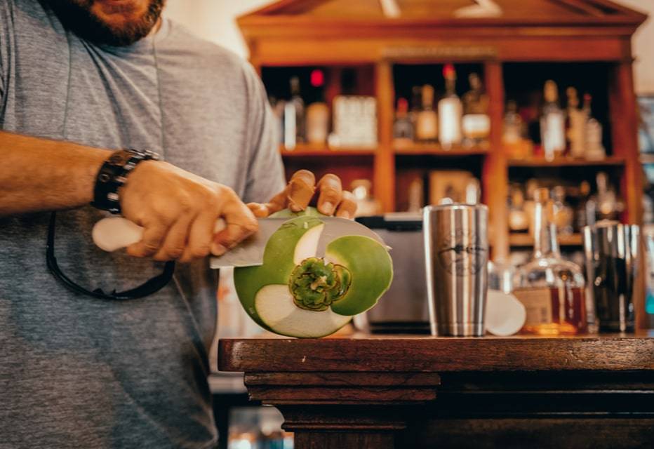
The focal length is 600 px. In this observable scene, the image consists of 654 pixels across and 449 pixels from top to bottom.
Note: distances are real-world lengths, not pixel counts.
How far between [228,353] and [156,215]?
0.54 feet

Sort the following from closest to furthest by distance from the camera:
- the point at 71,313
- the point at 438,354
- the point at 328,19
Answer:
the point at 438,354
the point at 71,313
the point at 328,19

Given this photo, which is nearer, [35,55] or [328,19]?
[35,55]

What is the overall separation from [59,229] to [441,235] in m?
0.56

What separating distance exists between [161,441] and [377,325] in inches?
16.7

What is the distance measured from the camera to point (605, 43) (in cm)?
286

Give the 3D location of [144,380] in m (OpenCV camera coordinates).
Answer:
(-0.28, 0.24, 0.94)

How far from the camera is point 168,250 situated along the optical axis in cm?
66

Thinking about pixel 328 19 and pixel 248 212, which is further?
pixel 328 19

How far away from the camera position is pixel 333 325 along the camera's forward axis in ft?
2.17

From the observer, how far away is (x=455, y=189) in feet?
9.83

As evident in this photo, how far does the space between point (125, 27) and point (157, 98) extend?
5.4 inches

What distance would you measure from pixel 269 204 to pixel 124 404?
0.37m

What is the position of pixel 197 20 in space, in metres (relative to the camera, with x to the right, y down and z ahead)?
(-0.73, -1.16, 3.42)

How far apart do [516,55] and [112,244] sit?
259 cm

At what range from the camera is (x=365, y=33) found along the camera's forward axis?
2.82 metres

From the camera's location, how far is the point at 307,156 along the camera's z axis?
2.90 metres

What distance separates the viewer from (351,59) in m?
2.83

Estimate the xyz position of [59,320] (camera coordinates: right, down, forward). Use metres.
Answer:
(-0.39, 0.14, 0.87)

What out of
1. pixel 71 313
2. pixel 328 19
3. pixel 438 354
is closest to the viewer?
pixel 438 354

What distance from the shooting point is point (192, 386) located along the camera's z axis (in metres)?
1.01

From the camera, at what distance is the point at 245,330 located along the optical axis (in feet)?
7.72

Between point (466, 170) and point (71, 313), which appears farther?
point (466, 170)
